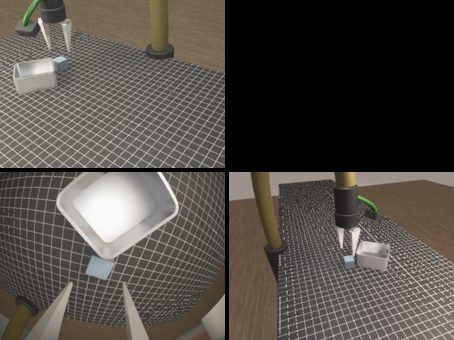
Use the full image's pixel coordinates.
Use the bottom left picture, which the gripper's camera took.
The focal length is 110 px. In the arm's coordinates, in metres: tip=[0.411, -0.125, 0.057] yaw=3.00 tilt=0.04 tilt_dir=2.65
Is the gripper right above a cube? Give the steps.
Cube: at (99, 266)
Where the gripper would land: (98, 271)
Gap right in the image ≈ 0.003 m
Gap up in the image ≈ 0.008 m
Image right, in the arm's axes = (cos(yaw), sin(yaw)) = (cos(3.00), sin(3.00)) = (-0.990, 0.141)
Image up, in the arm's axes = (-sin(yaw), cos(yaw)) = (-0.141, -0.990)
Move = gap right · image right + gap up · image up = 0.003 · (-0.990, 0.141) + 0.008 · (-0.141, -0.990) = (-0.004, -0.007) m
New position = tip + move = (0.411, -0.125) + (-0.004, -0.007) = (0.407, -0.132) m
Distance to move = √((-0.004)² + (-0.007)²) = 0.008 m
Lined up (within 0.02 m)? 0.008 < 0.02, so yes
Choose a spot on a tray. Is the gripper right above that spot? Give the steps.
Tray: at (117, 207)
Where the gripper would land: (98, 271)
Gap right in the image ≈ 0.028 m
Gap up in the image ≈ 0.086 m
Image right, in the arm's axes = (cos(yaw), sin(yaw)) = (cos(3.00), sin(3.00)) = (-0.990, 0.141)
Image up, in the arm's axes = (-sin(yaw), cos(yaw)) = (-0.141, -0.990)
Move = gap right · image right + gap up · image up = 0.028 · (-0.990, 0.141) + 0.086 · (-0.141, -0.990) = (-0.040, -0.081) m
New position = tip + move = (0.411, -0.125) + (-0.040, -0.081) = (0.371, -0.206) m
Distance to move = √((-0.040)² + (-0.081)²) = 0.090 m
Lined up (within 0.02 m)? 0.090 ≥ 0.02, so no
